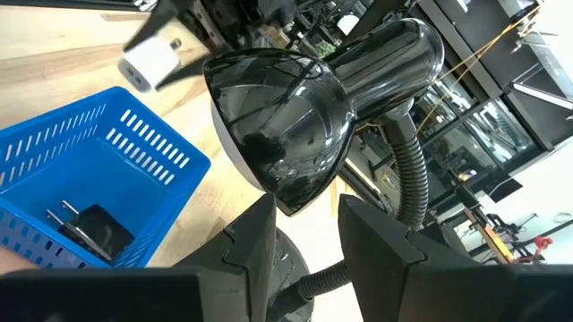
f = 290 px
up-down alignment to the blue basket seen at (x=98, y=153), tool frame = 3.6 centimeters down
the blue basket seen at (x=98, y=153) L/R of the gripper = left
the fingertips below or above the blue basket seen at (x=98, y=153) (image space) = below
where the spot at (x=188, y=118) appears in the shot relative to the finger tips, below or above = above
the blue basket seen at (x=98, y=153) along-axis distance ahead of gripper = 16.3 centimeters
